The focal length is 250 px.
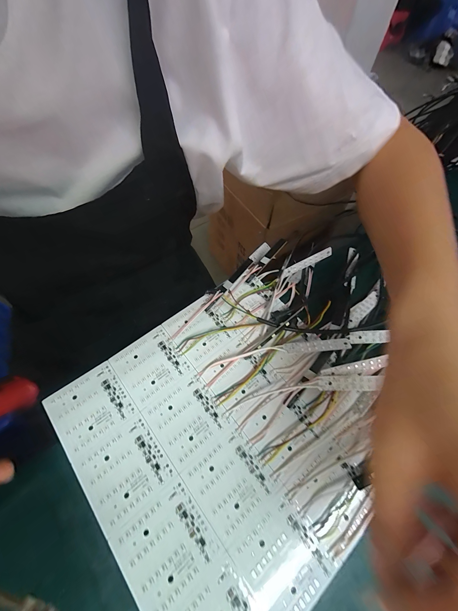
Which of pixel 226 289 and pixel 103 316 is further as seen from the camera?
pixel 103 316

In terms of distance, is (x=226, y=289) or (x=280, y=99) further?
(x=226, y=289)

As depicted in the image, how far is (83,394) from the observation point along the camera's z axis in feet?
0.694

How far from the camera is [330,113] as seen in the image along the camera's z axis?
19.4 centimetres

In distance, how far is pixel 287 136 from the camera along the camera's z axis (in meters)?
0.208

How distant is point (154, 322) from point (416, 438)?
0.295 meters

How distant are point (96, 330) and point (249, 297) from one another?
0.635 feet

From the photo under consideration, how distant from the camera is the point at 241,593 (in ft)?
0.528

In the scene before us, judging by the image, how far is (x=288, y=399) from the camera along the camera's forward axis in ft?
0.710

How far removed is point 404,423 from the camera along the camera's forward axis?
107 millimetres

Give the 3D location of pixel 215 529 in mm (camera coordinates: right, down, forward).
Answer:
(-9, 158, 176)

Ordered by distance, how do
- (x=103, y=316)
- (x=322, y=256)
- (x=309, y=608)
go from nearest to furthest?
(x=309, y=608)
(x=322, y=256)
(x=103, y=316)

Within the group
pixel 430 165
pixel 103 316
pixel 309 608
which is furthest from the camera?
pixel 103 316

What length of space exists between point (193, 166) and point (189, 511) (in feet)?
0.877

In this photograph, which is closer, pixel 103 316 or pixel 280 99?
pixel 280 99

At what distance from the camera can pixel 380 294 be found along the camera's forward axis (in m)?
0.263

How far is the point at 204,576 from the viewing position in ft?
0.536

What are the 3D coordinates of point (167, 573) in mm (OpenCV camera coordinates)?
(-40, 175, 162)

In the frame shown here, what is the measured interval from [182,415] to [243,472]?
6.5cm

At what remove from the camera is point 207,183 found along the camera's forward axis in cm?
23.3

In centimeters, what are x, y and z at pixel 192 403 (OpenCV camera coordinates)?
(-3.1, 8.5, 21.5)

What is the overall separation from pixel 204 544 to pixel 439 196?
30.4 cm

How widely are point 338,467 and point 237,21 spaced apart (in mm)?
318
